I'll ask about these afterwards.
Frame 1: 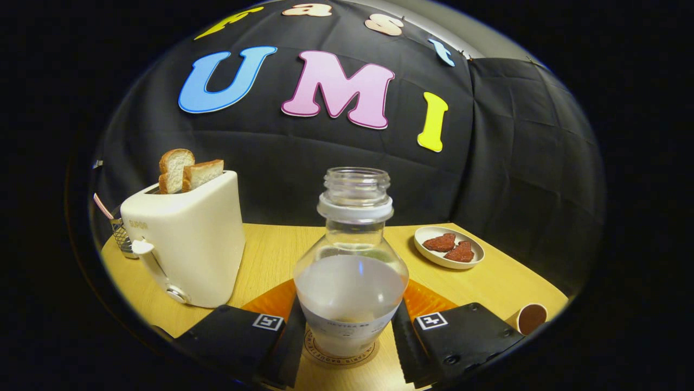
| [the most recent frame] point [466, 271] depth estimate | 12.3 inches |
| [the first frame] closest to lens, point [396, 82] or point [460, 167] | point [396, 82] |
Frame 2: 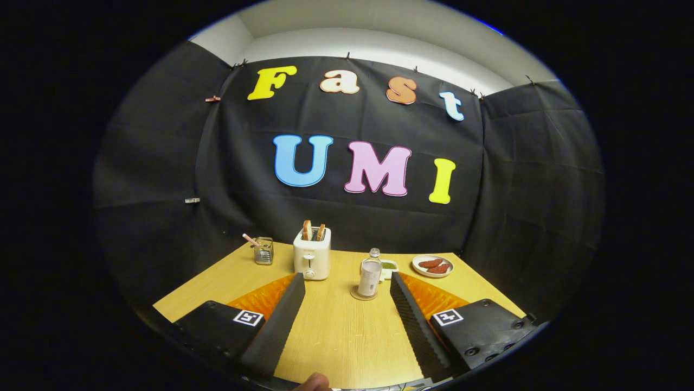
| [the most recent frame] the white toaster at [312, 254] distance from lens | 21.4 inches |
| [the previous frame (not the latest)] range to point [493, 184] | 30.0 inches |
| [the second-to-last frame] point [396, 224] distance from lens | 28.4 inches |
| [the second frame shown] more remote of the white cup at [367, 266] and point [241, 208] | point [241, 208] |
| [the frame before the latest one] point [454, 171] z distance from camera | 31.8 inches |
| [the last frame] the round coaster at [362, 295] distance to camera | 19.8 inches |
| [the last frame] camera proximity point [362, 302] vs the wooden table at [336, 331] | the wooden table at [336, 331] |
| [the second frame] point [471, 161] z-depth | 40.5 inches |
